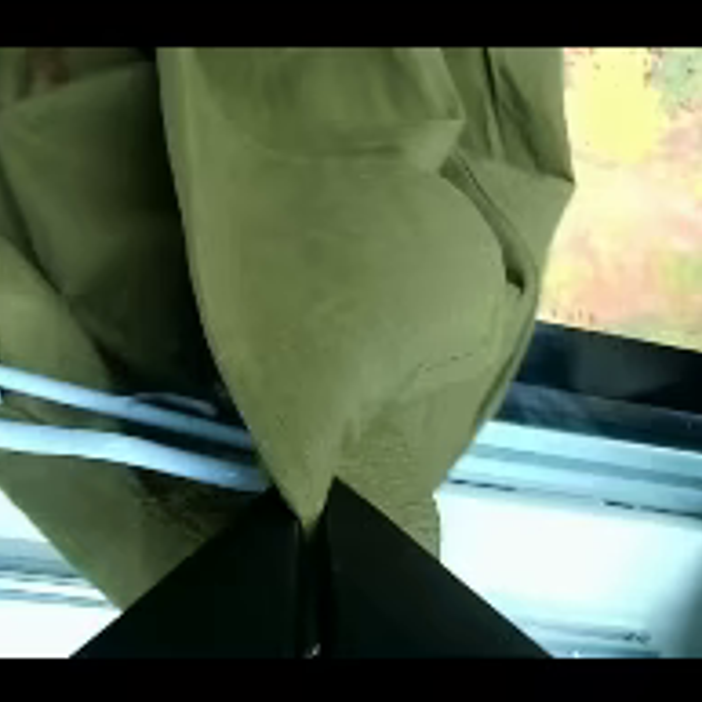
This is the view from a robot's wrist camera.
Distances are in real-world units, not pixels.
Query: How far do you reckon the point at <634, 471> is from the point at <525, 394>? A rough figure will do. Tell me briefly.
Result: I get 10 centimetres.
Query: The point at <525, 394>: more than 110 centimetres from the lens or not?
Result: no
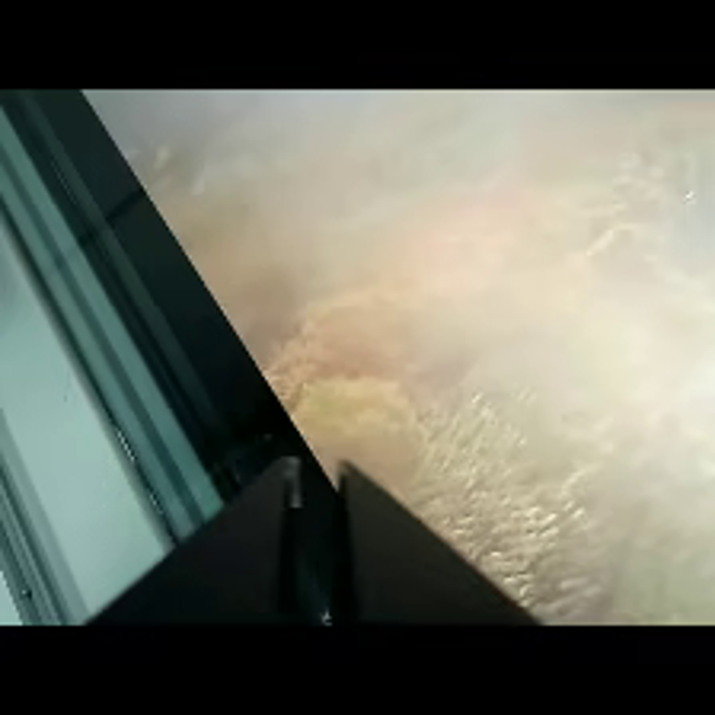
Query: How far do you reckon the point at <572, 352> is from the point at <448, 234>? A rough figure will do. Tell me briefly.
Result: I get 10 centimetres.
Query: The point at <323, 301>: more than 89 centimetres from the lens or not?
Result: no
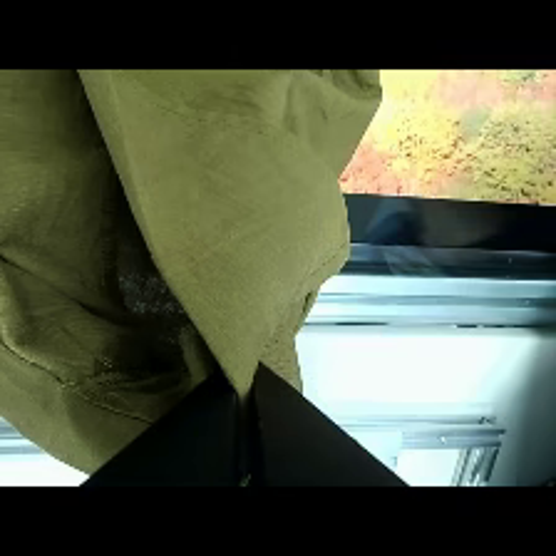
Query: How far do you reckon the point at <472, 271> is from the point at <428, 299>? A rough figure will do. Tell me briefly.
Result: I get 5 centimetres.
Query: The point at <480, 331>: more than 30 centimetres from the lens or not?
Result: yes
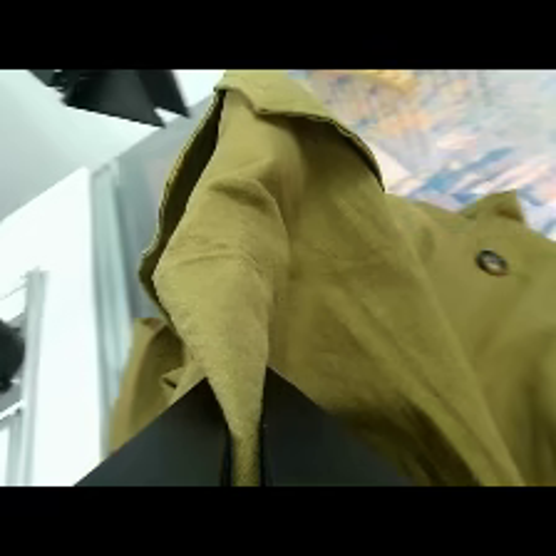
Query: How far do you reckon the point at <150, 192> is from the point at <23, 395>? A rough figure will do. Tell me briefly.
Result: I get 40 centimetres.
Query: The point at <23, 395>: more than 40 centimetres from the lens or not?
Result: yes
